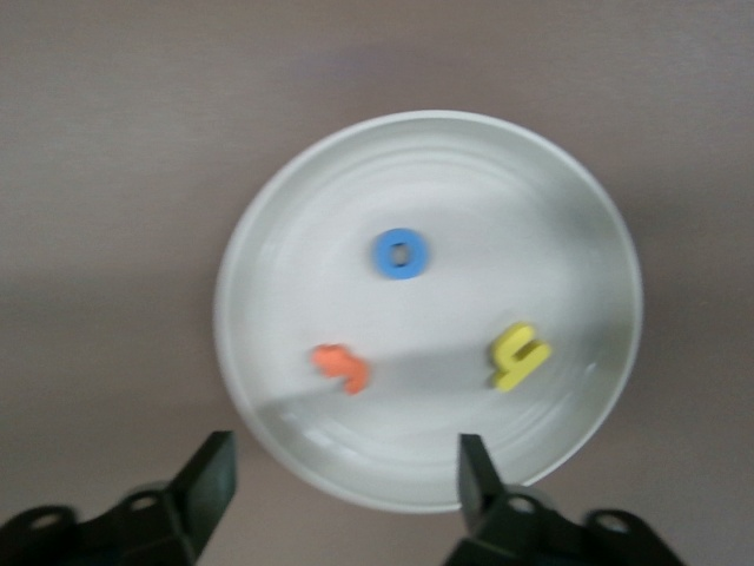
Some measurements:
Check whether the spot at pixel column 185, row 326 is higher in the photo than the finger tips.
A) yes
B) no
A
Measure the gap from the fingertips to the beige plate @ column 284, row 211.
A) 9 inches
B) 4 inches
B
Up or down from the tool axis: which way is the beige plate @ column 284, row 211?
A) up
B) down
A
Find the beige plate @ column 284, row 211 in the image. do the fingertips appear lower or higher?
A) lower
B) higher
A
